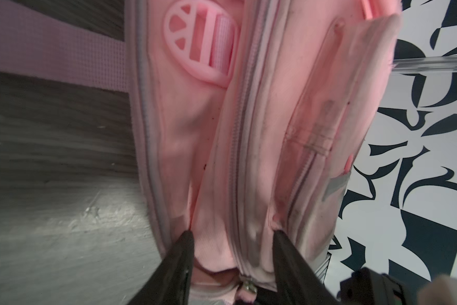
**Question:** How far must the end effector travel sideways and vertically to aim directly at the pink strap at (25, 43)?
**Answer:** 8.7 cm left and 9.0 cm up

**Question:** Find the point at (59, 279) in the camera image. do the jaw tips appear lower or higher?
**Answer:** higher

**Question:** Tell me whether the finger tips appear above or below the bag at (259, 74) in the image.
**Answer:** below

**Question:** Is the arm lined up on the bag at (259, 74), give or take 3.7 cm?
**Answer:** no

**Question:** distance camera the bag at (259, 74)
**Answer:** 7.3 cm

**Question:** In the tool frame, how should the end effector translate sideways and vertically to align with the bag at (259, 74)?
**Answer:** 1.3 cm right and 7.9 cm up

